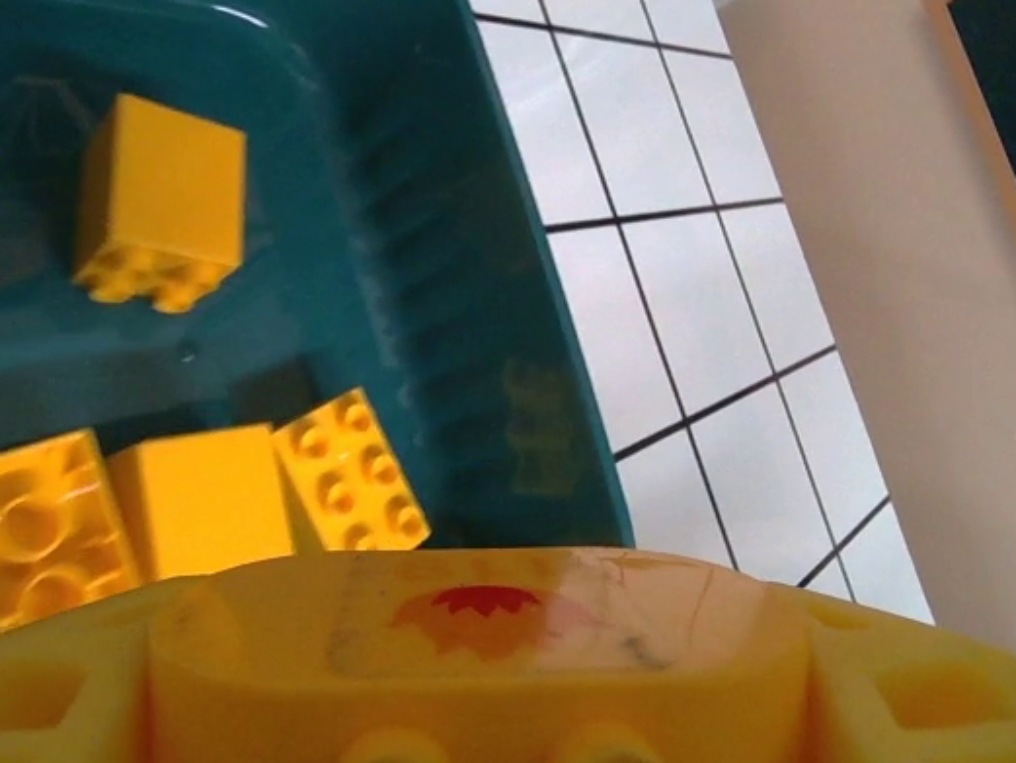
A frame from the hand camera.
Measured across, the yellow lego at column 160, row 231 comes to 4.1 cm.
Of the yellow lego at column 160, row 231 and the dark teal plastic bin, the one nearer the lens is the yellow lego.
